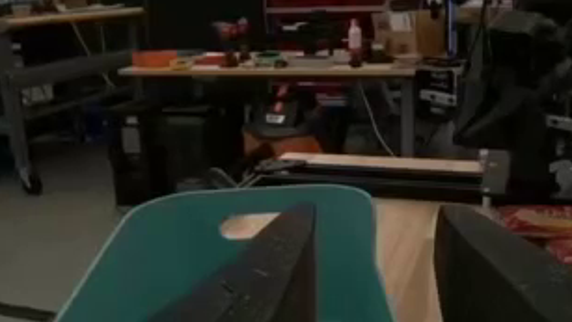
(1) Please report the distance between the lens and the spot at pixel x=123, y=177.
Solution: 333.7 centimeters
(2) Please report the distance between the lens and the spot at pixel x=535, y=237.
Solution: 62.8 centimeters
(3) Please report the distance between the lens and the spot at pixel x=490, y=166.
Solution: 77.8 centimeters
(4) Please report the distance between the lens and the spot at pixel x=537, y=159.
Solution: 73.1 centimeters
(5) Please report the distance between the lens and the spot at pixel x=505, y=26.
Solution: 53.2 centimeters
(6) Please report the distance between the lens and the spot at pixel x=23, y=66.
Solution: 380.3 centimeters
